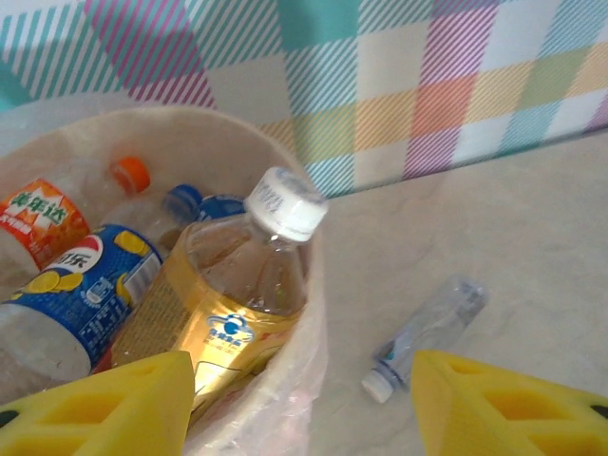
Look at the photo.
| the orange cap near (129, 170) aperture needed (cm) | 2.5 |
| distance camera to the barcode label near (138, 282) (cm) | 22.4 |
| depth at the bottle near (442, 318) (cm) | 42.2 |
